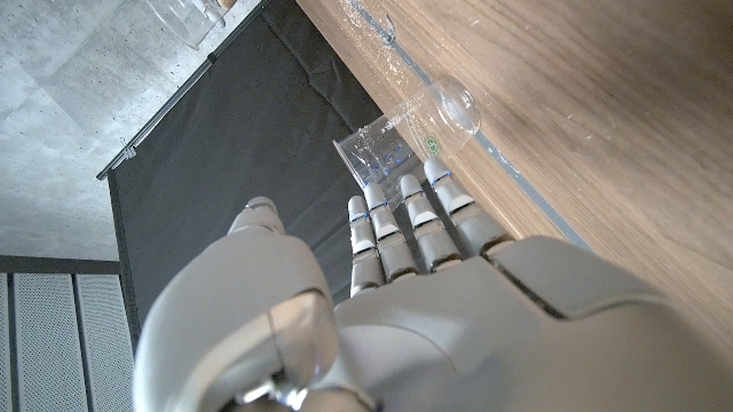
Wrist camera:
The distance separating the point at (65,201) and the empty cup @ (403,128) is roughly 152.6 centimeters.
The distance between the camera and the point at (230,105) comes out to 81.7 centimeters.
Looking through the camera, the point at (142,120) is about 99.3 centimeters away.
From the lens, the empty cup @ (403,128) is about 22.7 centimeters away.
In camera coordinates, the point at (542,198) has a depth of 22.3 centimeters.
Of the point at (65,201) and the point at (574,58), the more distant from the viewpoint is the point at (65,201).
